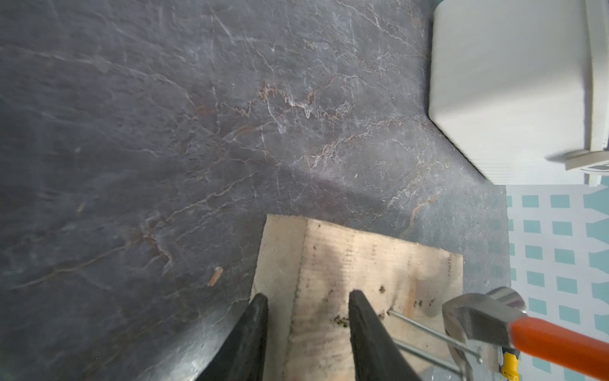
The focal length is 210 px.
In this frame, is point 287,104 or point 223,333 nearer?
point 223,333

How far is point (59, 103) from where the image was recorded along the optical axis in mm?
75

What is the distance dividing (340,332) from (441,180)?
257 mm

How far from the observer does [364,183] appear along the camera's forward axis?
18.2 centimetres

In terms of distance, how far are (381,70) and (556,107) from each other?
0.154 metres

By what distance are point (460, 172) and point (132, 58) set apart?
404mm

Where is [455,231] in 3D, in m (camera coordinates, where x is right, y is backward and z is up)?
(0.215, -0.309, -0.063)

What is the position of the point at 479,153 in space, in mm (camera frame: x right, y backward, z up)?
(242, -299, 42)

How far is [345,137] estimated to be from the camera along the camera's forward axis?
0.558 ft

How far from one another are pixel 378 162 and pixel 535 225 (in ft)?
2.069

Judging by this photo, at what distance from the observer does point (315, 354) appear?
9.1 centimetres

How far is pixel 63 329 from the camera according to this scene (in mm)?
73

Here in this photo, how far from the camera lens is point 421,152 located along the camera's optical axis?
0.253m

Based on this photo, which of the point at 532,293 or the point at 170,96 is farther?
the point at 532,293

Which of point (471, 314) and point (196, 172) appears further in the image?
point (471, 314)

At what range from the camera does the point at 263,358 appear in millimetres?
88

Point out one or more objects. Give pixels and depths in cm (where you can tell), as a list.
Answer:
- wood block (369,260): 11.9 cm
- tabletop (164,131): 9.4 cm
- slanting nail (428,330)

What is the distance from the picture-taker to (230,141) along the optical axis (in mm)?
112
